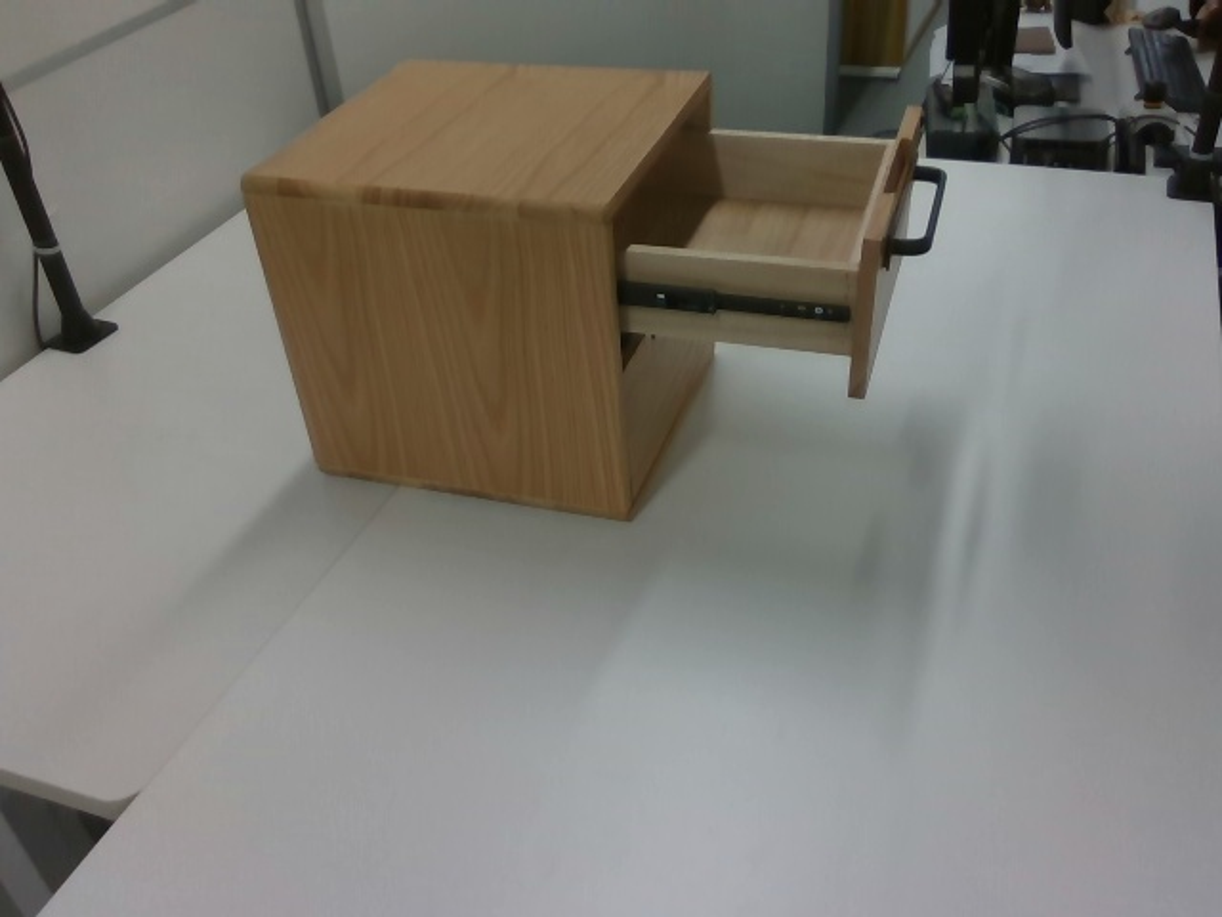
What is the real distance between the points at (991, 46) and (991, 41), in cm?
0.5
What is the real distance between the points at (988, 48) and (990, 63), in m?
0.01
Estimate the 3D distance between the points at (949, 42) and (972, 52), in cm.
2.1
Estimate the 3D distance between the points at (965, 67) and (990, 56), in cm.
10.4
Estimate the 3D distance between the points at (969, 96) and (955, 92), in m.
0.01
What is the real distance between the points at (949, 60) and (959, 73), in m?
0.03
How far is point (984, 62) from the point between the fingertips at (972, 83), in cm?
4.4
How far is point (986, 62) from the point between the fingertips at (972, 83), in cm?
4.4
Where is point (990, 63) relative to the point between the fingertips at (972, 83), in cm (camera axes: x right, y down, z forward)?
2.4, -2.6, 2.6
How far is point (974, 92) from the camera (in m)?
1.02
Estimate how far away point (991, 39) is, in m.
1.07
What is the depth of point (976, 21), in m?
0.96
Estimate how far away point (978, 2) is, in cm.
95.3
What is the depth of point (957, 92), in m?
1.02
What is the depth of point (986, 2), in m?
0.99
